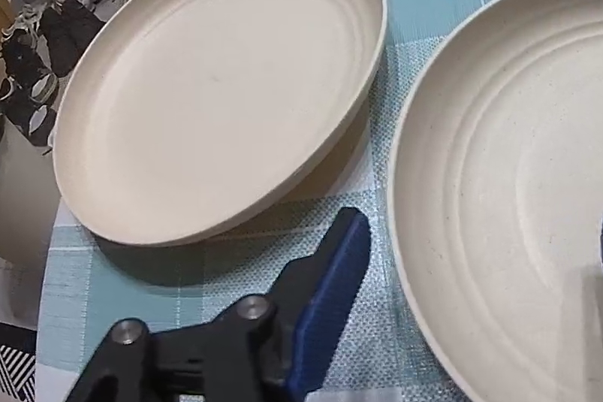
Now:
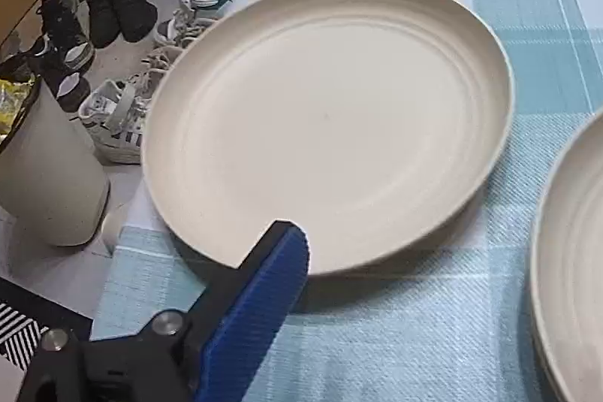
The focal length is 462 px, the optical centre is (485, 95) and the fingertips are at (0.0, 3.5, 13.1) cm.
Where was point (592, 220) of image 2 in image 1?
[481, 139]
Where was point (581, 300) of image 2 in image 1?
[470, 232]
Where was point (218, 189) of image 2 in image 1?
[123, 174]
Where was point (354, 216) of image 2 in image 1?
[242, 175]
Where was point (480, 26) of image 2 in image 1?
out of view
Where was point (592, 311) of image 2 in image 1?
[485, 244]
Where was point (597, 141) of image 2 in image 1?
[478, 51]
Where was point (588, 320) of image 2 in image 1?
[479, 256]
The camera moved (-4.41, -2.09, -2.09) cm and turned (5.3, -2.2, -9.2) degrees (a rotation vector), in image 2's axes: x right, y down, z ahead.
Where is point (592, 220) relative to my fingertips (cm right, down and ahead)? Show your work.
Same point in image 1: (481, 139)
Lens distortion: small
Corrected for the turn = (481, 139) rotated by (-5.3, 2.2, 9.2) degrees = (488, 183)
Disparity in x = 488 − 592 = -104 px
Pixels from centre = 488 − 485 = 3 px
Depth = (focal length × move right − pixels from centre × move ahead) ÷ disparity = (462 × (-4.41) − 3 × (-2.09)) ÷ (-104) = (-2037.42 − (-6.27)) ÷ (-104) = -2031.15 ÷ (-104) = 19.5 cm
Right of the camera ≈ 4.7 cm
Down from the camera ≈ 5.5 cm
From the fingertips = (right, down, depth) − fingertips = (4.7, 5.5, 19.5) − (0.0, 3.5, 13.1) = (4.7, 2.0, 6.4) cm
Would closing now pinch that exact spot? no
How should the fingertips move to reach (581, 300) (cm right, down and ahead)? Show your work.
Same point in image 1: (470, 232)
Lens distortion: too large to triangulate
Depth by eye ≈ 16.1 cm
Right of the camera ≈ 3.7 cm
Down from the camera ≈ 7.8 cm
From the fingertips = (right, down, depth) − fingertips = (3.7, 7.8, 16.1) − (0.0, 3.5, 13.1) = (3.7, 4.3, 3.0) cm
Would closing now pinch that exact spot? no
